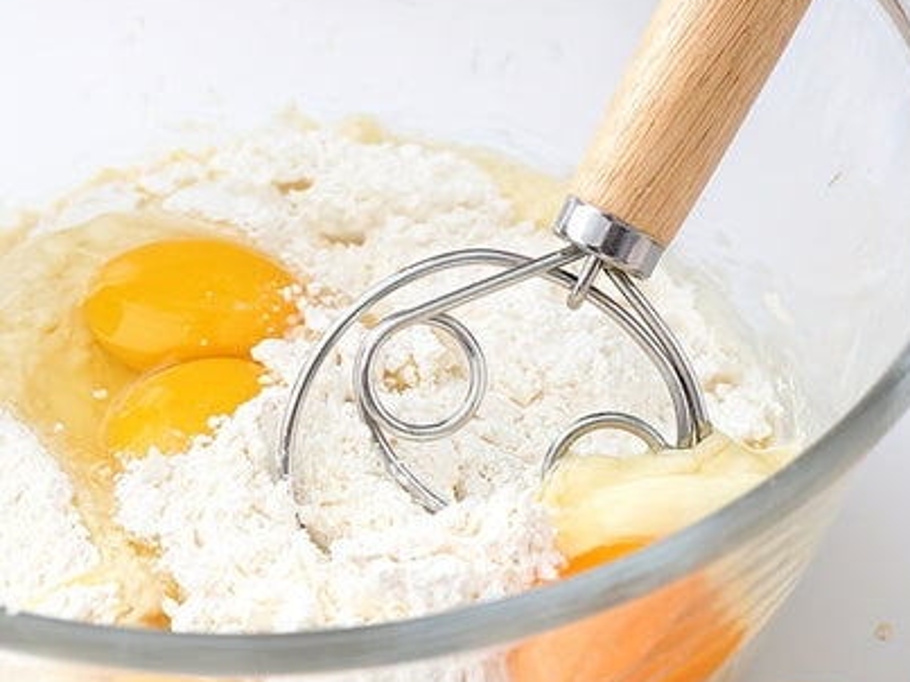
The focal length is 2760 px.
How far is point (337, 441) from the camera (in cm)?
69.8
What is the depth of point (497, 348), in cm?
73.6
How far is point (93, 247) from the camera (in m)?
0.774
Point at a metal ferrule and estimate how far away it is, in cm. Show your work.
Location: (608, 238)
Edge pixels: (558, 213), (655, 263)
Size in the image = sqrt((655 - 558)^2 + (263 - 213)^2) = 109 px
Actual size: about 2.5 cm
Distance = focal length * actual size / size in the image = 2760 * 2.5 / 109 = 63.3 cm
